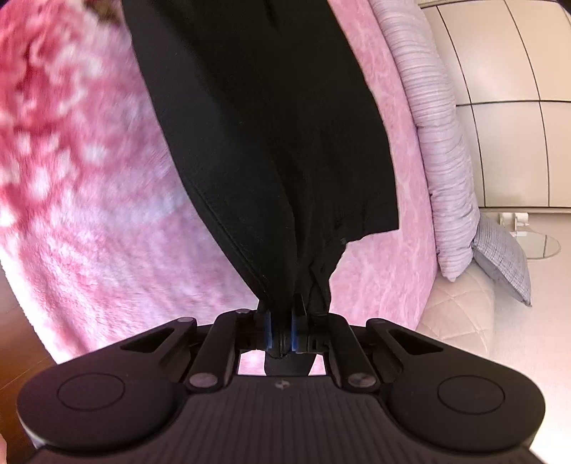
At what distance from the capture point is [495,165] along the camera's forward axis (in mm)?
1505

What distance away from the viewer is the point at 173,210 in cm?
16.9

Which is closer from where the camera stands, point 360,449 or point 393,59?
point 360,449

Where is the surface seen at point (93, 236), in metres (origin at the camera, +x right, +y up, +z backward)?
(-0.111, 0.003, -0.129)

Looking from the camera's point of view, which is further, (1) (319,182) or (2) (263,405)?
(1) (319,182)

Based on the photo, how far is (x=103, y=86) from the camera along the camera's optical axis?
122 mm

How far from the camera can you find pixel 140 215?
5.97 inches

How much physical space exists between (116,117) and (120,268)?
9.7 cm

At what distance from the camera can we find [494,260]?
787 mm

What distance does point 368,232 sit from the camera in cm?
40.2

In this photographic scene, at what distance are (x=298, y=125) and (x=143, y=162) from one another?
0.176 m

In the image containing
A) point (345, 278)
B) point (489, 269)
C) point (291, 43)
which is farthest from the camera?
point (489, 269)

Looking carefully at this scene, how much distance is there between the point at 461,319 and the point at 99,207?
932mm

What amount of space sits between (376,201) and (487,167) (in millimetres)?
1906

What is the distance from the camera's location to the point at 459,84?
4.704ft

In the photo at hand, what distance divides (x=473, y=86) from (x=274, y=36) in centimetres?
205.0

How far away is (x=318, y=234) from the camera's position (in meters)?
0.296

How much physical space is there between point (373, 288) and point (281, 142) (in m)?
0.297

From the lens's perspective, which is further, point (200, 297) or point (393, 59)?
point (393, 59)

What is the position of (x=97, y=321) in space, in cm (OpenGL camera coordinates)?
(-11.1, -4.8, -12.8)

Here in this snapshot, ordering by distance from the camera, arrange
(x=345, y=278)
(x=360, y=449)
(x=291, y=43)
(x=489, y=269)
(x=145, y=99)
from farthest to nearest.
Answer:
(x=489, y=269)
(x=345, y=278)
(x=291, y=43)
(x=145, y=99)
(x=360, y=449)

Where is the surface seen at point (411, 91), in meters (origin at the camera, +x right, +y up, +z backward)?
(0.410, 0.477, -0.677)

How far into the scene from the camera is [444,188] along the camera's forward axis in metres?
0.755
